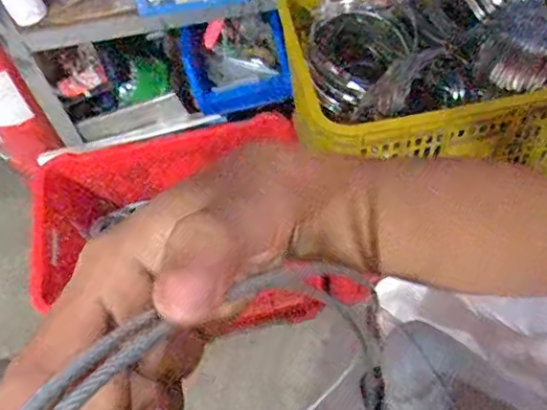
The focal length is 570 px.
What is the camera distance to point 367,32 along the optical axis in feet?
3.205

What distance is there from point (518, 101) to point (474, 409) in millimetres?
493

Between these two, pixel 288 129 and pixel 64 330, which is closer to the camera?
pixel 64 330

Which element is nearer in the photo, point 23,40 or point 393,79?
point 393,79

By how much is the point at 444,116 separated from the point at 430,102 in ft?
0.282

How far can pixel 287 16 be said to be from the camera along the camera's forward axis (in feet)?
3.286

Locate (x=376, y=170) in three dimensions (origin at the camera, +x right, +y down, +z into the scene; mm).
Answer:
(166, -55, 890)

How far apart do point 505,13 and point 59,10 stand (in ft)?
2.713

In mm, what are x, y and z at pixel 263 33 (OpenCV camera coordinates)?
(-17, -362, 1197)

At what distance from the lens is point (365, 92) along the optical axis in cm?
92.3

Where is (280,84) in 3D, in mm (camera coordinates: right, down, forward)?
(17, -255, 1202)

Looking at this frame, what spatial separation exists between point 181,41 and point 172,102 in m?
0.157

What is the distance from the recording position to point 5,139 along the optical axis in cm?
136.5

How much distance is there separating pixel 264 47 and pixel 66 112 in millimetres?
453

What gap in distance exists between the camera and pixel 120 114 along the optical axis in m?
1.315

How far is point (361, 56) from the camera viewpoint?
3.307 feet

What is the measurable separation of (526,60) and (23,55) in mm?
948

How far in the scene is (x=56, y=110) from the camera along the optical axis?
129.7 centimetres

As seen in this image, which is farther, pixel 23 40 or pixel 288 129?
pixel 288 129

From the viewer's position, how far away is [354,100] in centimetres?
93.9

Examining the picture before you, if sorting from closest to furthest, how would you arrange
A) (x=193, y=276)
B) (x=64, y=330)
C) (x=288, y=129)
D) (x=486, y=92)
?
(x=193, y=276), (x=64, y=330), (x=486, y=92), (x=288, y=129)

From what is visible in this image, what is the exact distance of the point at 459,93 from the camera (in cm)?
89.3

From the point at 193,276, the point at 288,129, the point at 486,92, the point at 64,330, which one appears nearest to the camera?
the point at 193,276
